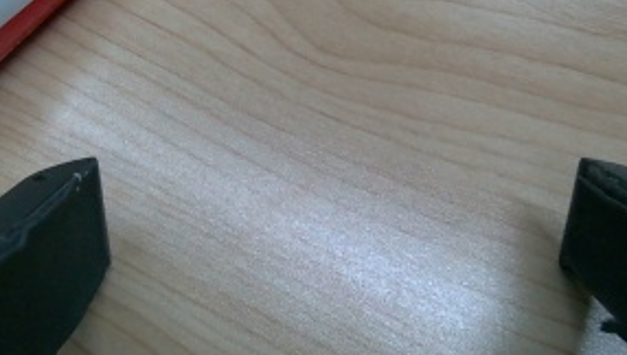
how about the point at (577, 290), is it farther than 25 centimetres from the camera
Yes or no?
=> no
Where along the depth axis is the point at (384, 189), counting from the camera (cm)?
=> about 10.7 centimetres
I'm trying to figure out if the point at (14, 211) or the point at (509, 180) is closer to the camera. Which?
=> the point at (14, 211)
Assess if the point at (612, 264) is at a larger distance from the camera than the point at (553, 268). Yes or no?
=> no
